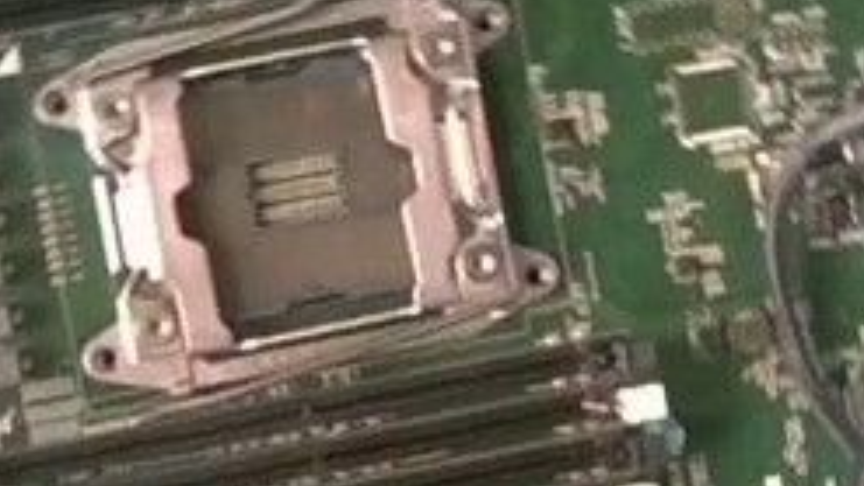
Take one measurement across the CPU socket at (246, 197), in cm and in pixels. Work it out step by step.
Real size ≈ 8.4 cm
Edge pixels: (103, 226), (490, 148)
Apparent size = sqrt((490 - 103)^2 + (226 - 148)^2) = 395 px
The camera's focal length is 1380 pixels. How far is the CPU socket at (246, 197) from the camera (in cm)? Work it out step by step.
Distance = focal length * real size / apparent size = 1380 * 8.4 / 395 = 29.3 cm
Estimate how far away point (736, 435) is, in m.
0.300
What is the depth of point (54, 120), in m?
0.296
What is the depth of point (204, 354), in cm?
29.2
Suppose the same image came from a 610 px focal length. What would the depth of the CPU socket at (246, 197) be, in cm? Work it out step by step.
Distance = focal length * real size / apparent size = 610 * 8.4 / 395 = 13.0 cm
